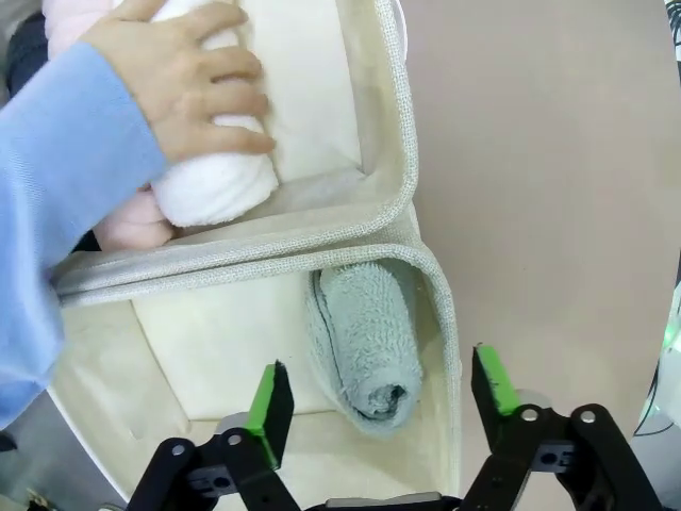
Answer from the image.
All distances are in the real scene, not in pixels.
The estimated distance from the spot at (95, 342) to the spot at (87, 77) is 23 centimeters.
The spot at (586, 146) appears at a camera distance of 27 centimeters.
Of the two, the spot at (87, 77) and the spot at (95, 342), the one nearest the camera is the spot at (87, 77).
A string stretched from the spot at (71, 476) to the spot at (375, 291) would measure 303 centimeters.
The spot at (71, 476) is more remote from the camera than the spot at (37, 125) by 182 centimeters.
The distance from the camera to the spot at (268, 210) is 26 centimeters.
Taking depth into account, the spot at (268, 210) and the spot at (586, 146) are 27 centimeters apart.
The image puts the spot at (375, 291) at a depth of 18 centimeters.
